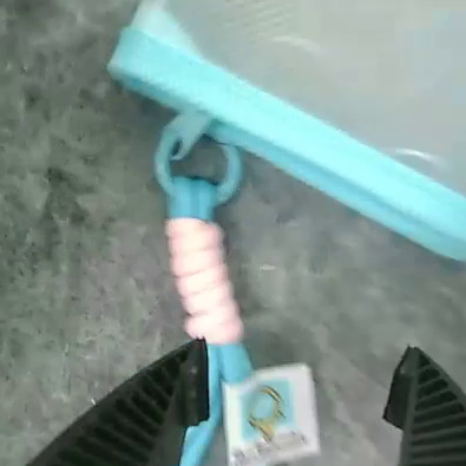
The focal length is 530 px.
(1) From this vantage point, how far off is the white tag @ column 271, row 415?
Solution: ~16.3 centimeters
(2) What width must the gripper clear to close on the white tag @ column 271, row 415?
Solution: ~2.8 centimeters
